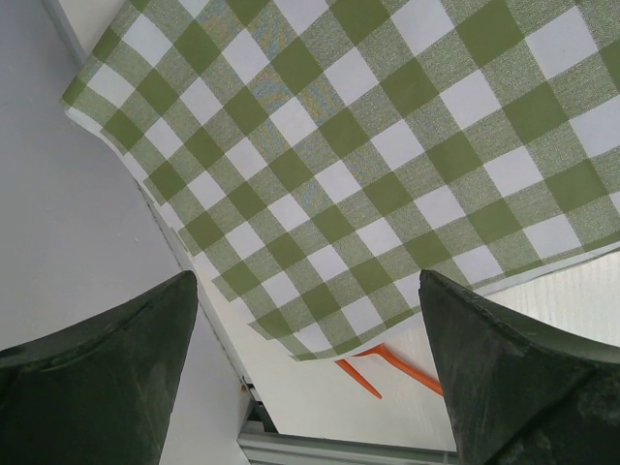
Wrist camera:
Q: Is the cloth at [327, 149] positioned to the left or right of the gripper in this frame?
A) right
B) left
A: A
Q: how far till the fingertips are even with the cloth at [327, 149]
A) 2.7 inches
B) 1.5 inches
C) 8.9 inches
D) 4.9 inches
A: D
